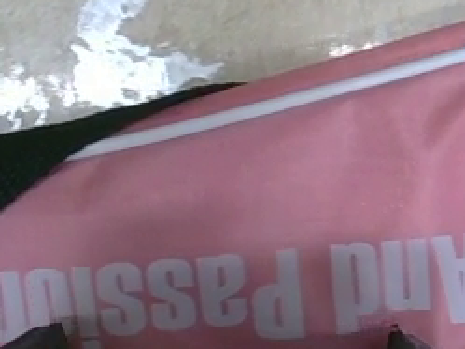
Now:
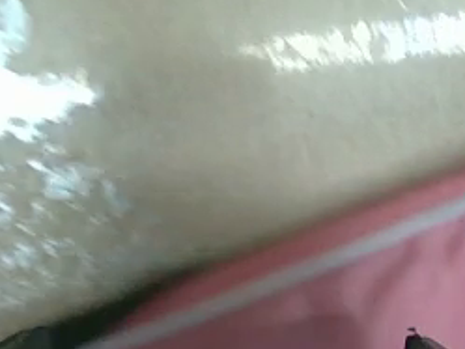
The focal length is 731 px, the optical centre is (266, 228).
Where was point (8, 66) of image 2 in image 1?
[122, 32]
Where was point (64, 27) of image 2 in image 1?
out of view
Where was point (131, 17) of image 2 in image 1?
out of view
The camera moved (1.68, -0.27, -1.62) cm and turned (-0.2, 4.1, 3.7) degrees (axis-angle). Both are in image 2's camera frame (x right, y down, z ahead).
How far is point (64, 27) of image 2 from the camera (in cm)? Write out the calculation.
Same point in image 1: out of view, so can't triangulate
Estimated depth ≈ 18.0 cm
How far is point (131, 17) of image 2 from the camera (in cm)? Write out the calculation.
Same point in image 1: out of view, so can't triangulate
Estimated depth ≈ 18.1 cm
